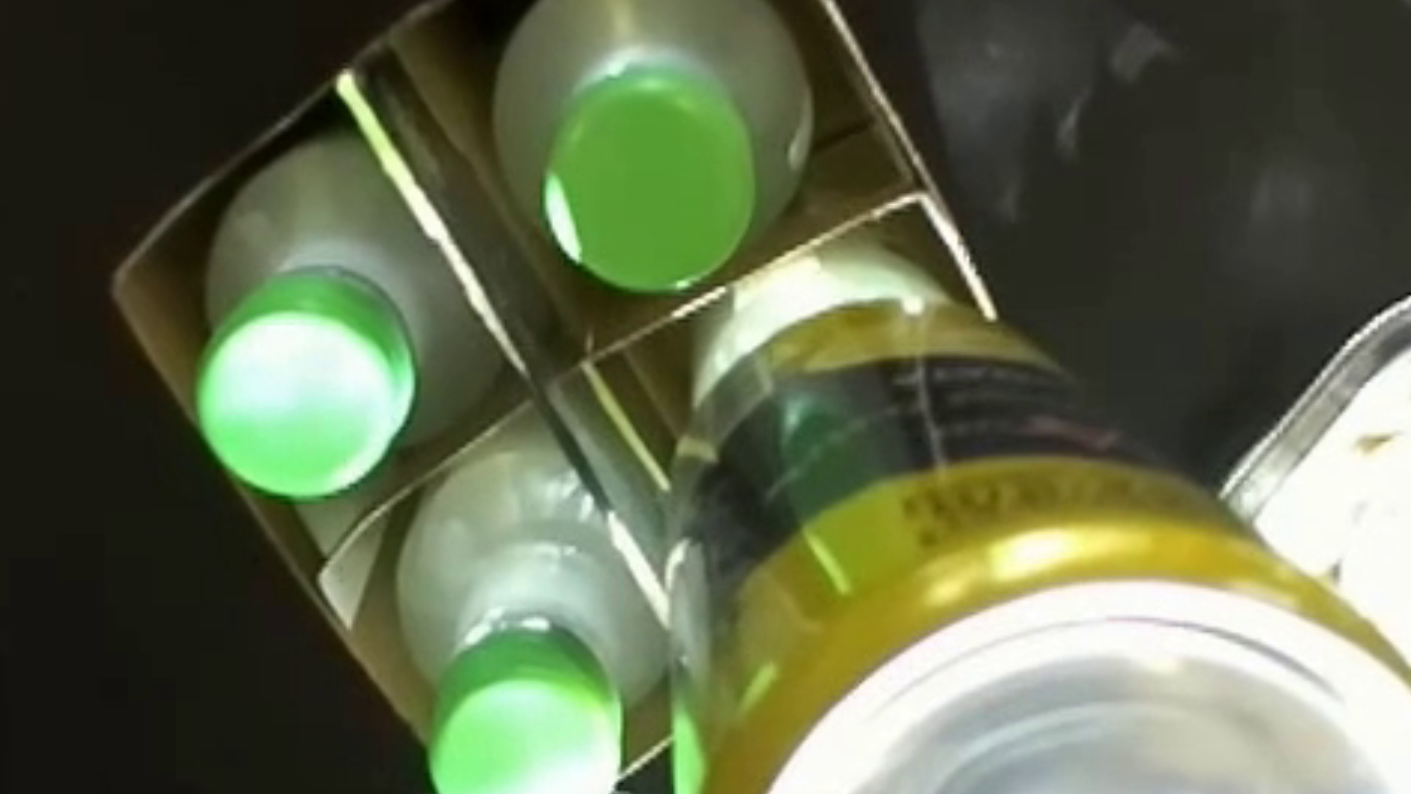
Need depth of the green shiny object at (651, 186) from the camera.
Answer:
26.7 centimetres
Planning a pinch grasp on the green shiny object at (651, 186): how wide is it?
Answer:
2.6 centimetres
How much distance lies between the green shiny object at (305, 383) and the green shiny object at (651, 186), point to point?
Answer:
4.9 centimetres
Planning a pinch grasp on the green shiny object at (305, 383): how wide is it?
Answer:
2.6 centimetres
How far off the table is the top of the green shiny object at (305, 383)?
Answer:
17.3 centimetres
